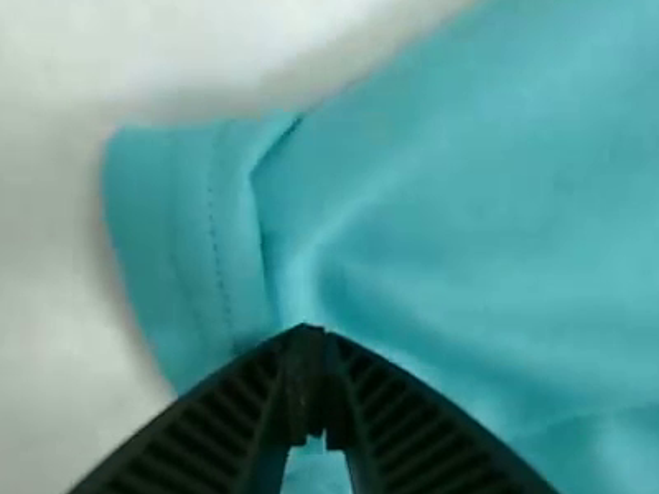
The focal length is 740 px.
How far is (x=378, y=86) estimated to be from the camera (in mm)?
126

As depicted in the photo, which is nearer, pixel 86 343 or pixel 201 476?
pixel 201 476

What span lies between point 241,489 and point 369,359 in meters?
0.03

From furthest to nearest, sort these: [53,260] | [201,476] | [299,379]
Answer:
1. [53,260]
2. [299,379]
3. [201,476]

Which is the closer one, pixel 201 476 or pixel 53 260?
pixel 201 476

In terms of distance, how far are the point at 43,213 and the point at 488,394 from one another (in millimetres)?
98

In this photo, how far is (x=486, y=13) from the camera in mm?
121

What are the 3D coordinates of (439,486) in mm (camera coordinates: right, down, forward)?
(14, 30, 92)

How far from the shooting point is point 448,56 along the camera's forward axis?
12.2 centimetres

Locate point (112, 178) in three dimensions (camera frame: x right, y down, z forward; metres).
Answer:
(-0.038, -0.012, 0.133)

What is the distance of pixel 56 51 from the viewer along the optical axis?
124 mm

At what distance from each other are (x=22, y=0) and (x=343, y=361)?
76mm

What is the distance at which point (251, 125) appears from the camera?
0.13 metres

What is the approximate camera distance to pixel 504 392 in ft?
0.53

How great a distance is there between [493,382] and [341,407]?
0.06m

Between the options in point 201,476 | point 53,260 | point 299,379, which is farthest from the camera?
point 53,260

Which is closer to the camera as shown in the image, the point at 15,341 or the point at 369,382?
the point at 369,382

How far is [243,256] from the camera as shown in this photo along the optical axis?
13.2 cm

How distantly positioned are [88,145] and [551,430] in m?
0.12

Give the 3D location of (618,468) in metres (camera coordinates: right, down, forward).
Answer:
(0.068, 0.052, 0.172)

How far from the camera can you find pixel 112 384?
0.532ft

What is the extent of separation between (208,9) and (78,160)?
0.120 ft

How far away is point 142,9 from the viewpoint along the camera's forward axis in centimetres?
12.1
